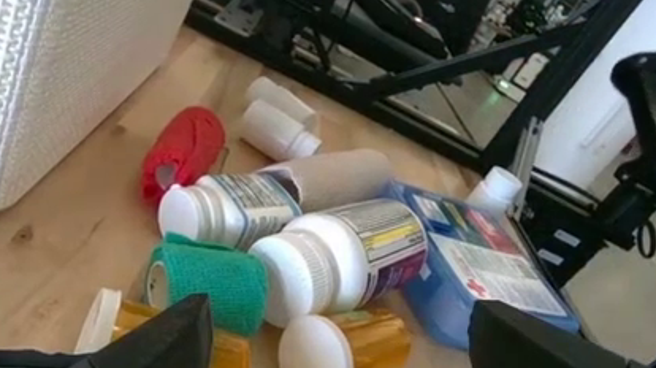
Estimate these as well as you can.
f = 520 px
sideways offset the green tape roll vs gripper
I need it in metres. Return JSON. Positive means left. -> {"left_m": 0.056}
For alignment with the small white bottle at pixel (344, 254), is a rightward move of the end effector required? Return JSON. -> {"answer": true}
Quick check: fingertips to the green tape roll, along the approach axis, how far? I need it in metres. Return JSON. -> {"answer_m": 0.111}
